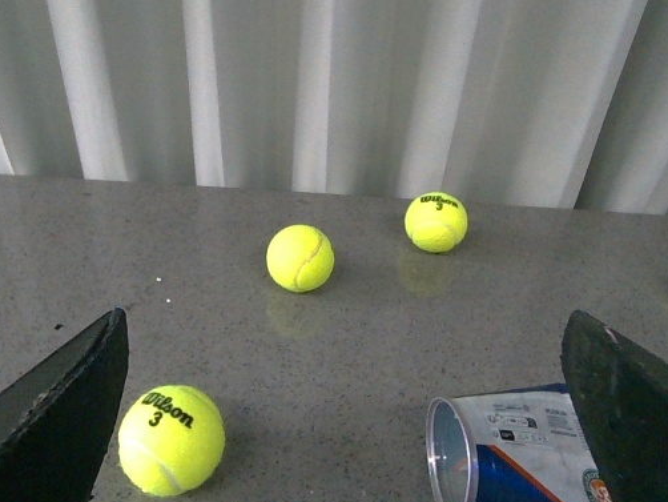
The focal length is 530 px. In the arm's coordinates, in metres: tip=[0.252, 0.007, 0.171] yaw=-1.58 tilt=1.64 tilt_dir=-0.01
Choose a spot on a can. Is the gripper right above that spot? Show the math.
Can: pixel (512, 466)
Going straight down, the gripper lands: below the image
Offset right in the image ≈ 0.119 m
Offset up in the image ≈ 0.121 m
Image right, in the arm's axes = (cos(yaw), sin(yaw)) = (cos(-1.58), sin(-1.58)) = (-0.009, -1.000)
Image up, in the arm's axes = (-sin(yaw), cos(yaw)) = (1.000, -0.009)
Move = offset right · image right + offset up · image up = 0.119 · (-0.009, -1.000) + 0.121 · (1.000, -0.009) = (0.120, -0.120) m
New position = tip + move = (0.252, 0.007) + (0.120, -0.120) = (0.372, -0.113) m
Length of the move = √(0.120² + (-0.120)²) = 0.170 m
Lined up (within 0.02 m)? 0.170 ≥ 0.02, so no
